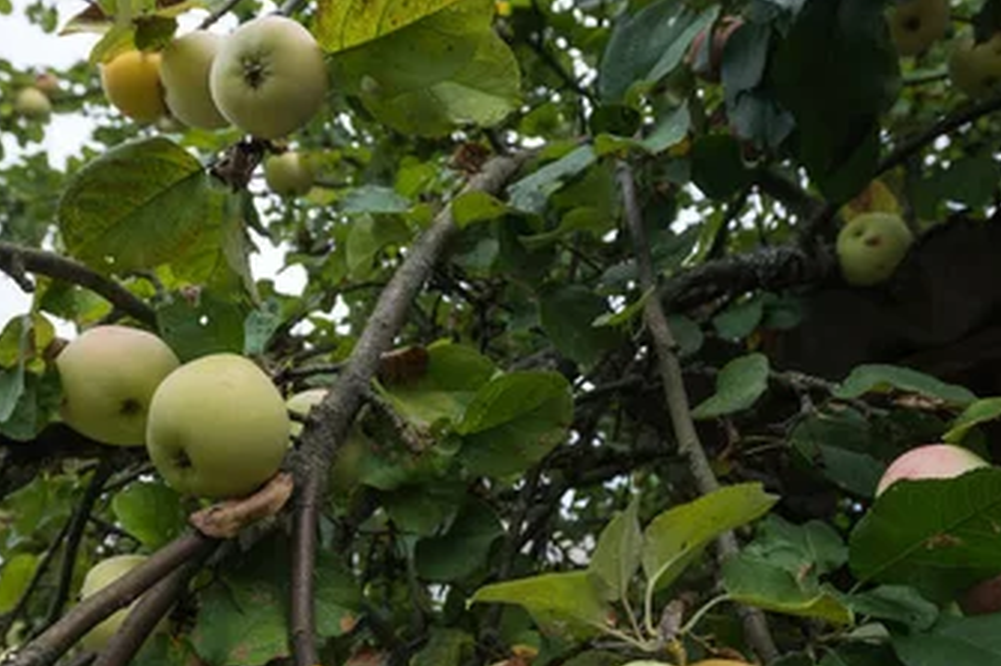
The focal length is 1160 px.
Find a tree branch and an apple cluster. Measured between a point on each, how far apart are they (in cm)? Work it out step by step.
Tree branch: at (315, 482), depth: about 47.8 cm
Apple cluster: at (231, 88), depth: about 52.5 cm
Gap in the image plane: about 18.3 cm
Depth gap = 52.5 - 47.8 = 4.7 cm
Total distance = sqrt(gap in the image plane^2 + depth gap^2) = sqrt(18.3^2 + 4.7^2) = 18.9 cm
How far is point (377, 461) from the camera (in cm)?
54.0
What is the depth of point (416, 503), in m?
0.537
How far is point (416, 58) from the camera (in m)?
0.528
